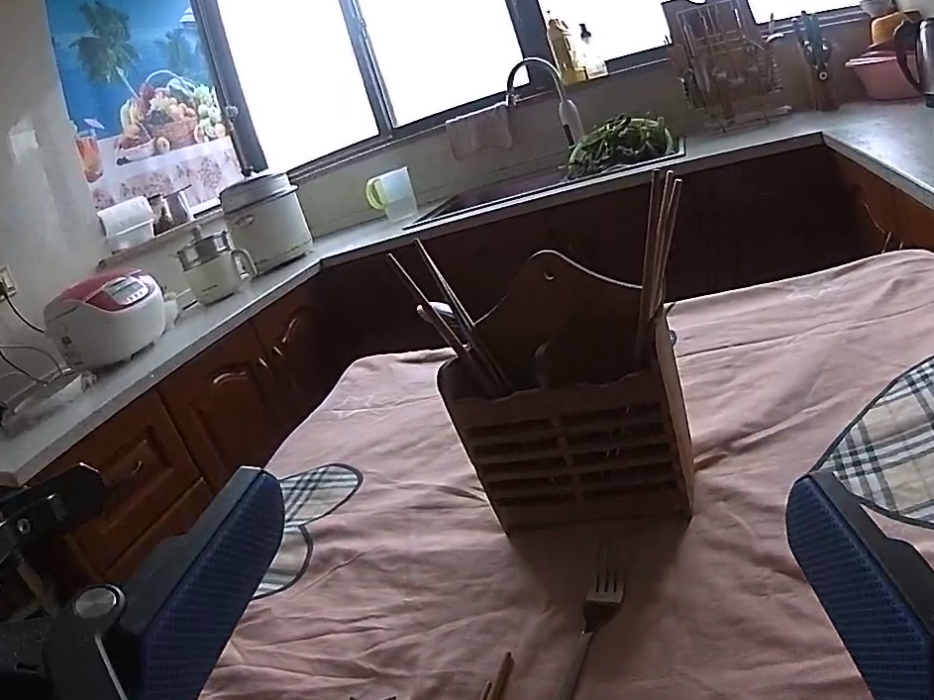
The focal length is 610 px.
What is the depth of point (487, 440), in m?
0.40
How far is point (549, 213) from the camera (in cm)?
152.6
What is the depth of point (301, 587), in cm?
41.4
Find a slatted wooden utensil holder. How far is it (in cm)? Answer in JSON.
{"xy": [597, 446], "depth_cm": 38.3}
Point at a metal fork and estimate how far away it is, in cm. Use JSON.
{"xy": [603, 602], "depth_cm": 33.5}
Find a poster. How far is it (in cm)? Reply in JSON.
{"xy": [135, 74], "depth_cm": 186.4}
